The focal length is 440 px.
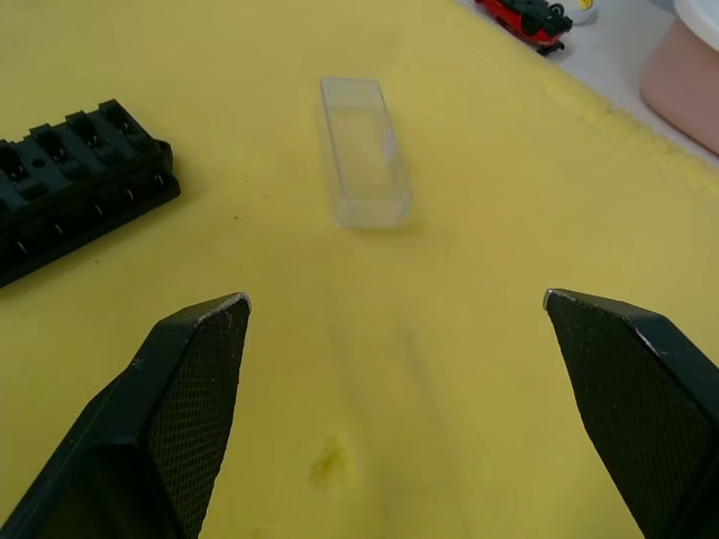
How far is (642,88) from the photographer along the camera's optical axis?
0.35 metres

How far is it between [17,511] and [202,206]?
0.17 metres

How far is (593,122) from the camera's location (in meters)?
0.32

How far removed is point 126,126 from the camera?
0.19 m

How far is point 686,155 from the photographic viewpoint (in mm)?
323

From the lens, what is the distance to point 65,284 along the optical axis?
0.17 meters

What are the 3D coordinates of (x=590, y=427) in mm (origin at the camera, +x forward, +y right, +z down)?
(85, 45, 31)

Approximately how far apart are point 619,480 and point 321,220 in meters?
0.17

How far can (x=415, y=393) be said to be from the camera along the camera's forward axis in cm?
18.2

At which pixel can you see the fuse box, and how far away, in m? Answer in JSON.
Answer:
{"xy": [69, 181], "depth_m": 0.168}

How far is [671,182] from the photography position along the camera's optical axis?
0.30 metres

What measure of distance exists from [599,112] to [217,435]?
35.2 cm

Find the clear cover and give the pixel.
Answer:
(363, 151)

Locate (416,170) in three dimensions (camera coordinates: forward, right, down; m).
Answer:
(0.244, 0.030, -0.053)

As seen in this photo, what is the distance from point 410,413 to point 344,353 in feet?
0.12

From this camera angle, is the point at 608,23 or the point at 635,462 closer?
the point at 635,462

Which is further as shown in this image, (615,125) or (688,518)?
(615,125)

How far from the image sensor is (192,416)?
6.8 cm

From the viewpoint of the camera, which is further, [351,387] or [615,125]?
[615,125]
